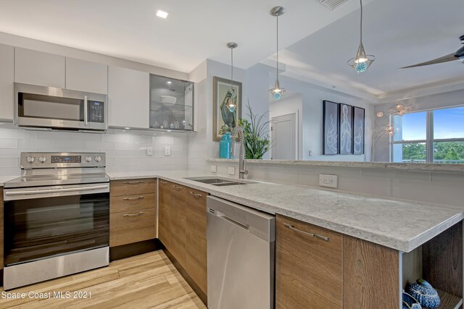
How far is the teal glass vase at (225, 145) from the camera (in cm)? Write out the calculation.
Edges: (227, 132), (225, 158)
Real span ≈ 33.4 cm
Span in pixels = sqrt((227 - 225)^2 + (158 - 132)^2) = 26 px
Focal length ≈ 220 px
Distance from the camera = focal length * real span / span in pixels = 220 * 33.4 / 26 = 282.6 cm
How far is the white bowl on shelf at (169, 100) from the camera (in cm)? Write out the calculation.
Edges: (161, 98), (176, 100)
Real span ≈ 20.3 cm
Span in pixels = sqrt((176 - 161)^2 + (100 - 98)^2) = 15 px
Distance from the camera = focal length * real span / span in pixels = 220 * 20.3 / 15 = 297.7 cm
